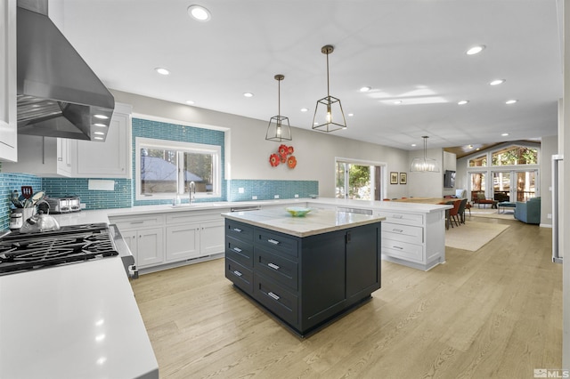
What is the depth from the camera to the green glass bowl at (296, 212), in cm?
270.5
